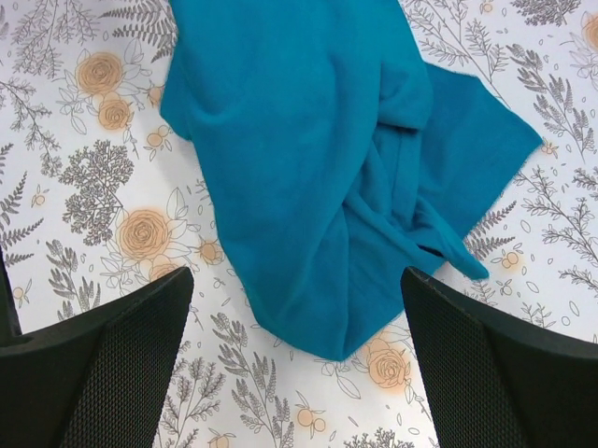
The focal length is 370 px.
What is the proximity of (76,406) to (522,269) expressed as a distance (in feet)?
0.939

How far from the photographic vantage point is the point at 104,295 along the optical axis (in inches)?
10.76

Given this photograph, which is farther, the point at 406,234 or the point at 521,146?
the point at 521,146

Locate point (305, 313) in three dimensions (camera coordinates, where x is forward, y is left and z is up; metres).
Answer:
(0.237, -0.004, -0.055)

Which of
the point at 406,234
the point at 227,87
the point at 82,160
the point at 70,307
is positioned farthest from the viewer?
the point at 82,160

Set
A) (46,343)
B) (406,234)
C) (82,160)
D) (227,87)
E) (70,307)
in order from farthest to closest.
(82,160)
(70,307)
(406,234)
(227,87)
(46,343)

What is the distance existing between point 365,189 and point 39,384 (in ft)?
0.691

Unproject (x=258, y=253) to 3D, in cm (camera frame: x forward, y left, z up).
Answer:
(24.4, 2.7, -1.7)

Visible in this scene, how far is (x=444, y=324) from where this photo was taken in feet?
0.346

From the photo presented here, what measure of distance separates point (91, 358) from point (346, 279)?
176 millimetres

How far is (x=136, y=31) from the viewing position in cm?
31.4

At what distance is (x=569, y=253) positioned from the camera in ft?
0.883

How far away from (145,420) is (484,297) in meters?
0.241

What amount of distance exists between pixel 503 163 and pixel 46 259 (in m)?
0.355

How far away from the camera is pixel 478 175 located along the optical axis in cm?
27.1

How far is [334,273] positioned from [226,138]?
0.107 meters

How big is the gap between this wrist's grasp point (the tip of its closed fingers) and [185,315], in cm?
4.6

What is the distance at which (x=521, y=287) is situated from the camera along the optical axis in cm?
26.5

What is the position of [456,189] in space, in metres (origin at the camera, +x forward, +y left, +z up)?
(0.268, -0.115, 0.029)

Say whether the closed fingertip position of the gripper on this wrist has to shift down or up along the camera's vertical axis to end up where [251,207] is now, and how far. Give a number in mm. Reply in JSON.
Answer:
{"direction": "up", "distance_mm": 32}

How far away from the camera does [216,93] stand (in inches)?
8.20

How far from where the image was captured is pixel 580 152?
28.3 centimetres

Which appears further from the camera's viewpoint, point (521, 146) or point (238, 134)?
point (521, 146)

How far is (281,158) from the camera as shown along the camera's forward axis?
0.224 metres

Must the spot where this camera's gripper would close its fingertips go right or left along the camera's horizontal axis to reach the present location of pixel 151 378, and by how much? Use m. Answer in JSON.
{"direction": "left", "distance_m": 0.043}

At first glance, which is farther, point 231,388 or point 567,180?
point 567,180

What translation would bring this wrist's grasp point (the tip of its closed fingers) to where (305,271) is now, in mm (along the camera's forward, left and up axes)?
(77, -5, -7)
